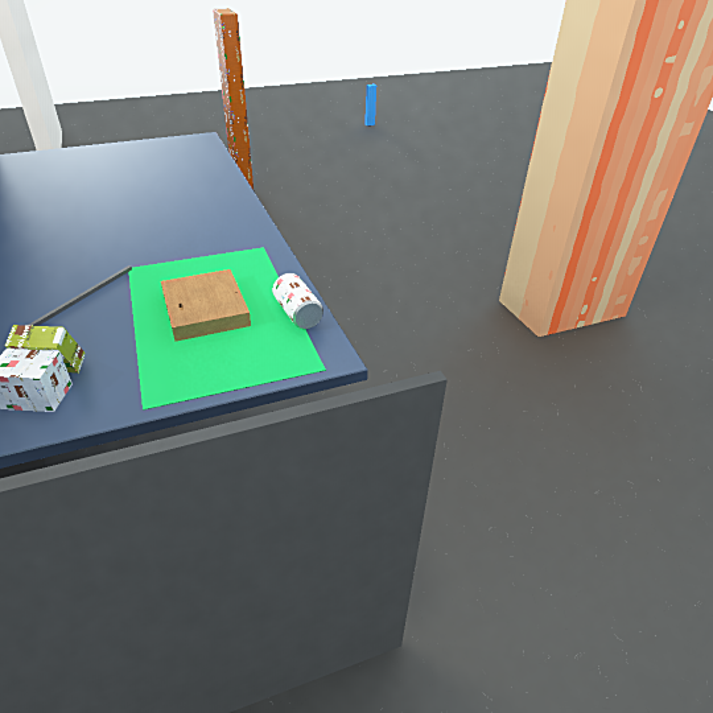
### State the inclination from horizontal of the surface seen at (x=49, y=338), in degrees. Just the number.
22

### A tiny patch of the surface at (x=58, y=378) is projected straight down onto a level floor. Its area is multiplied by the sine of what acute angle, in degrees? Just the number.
0

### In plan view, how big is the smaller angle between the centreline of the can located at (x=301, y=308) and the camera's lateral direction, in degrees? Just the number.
63

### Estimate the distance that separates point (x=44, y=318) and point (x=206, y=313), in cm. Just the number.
33.9

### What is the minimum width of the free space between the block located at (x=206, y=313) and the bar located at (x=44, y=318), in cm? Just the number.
13.8

